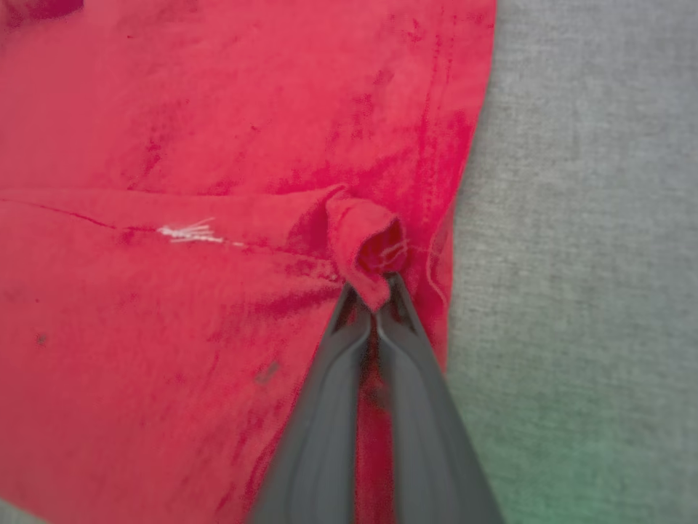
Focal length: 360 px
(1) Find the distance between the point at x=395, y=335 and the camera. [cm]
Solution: About 7.7 cm.
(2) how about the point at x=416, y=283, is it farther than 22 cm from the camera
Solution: No.
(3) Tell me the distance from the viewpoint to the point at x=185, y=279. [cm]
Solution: About 10.9 cm.
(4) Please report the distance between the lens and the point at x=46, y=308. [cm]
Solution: About 11.7 cm.
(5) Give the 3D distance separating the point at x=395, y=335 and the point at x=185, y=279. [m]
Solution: About 0.068 m.
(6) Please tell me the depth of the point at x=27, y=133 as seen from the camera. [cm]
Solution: About 15.1 cm.
